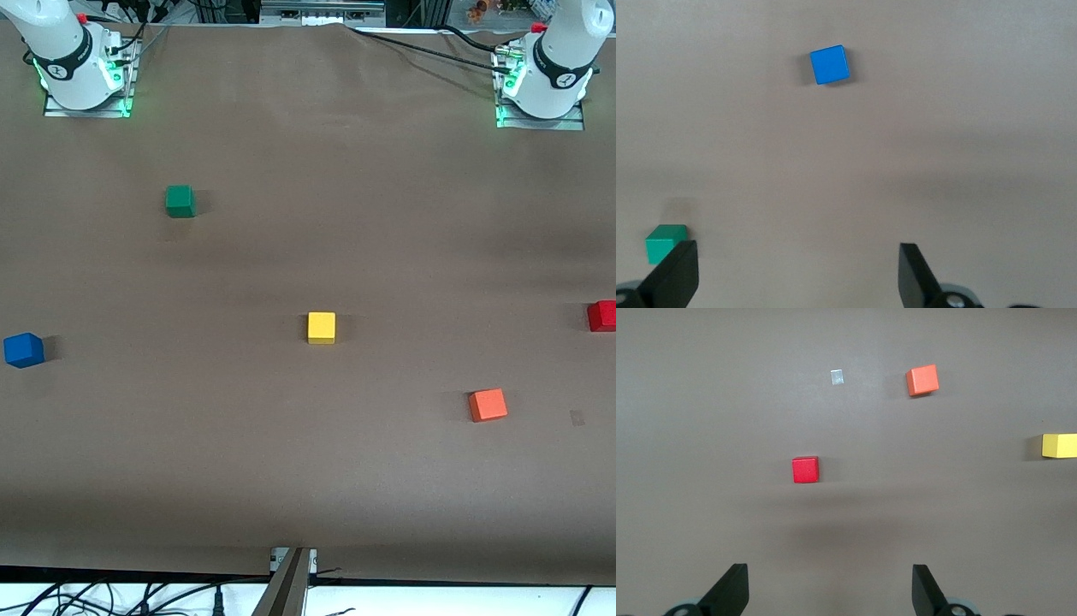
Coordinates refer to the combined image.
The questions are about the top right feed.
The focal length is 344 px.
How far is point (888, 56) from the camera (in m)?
0.552
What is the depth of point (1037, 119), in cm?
57.2
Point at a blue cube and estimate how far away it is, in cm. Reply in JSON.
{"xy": [829, 65], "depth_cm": 50.6}
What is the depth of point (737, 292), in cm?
65.0
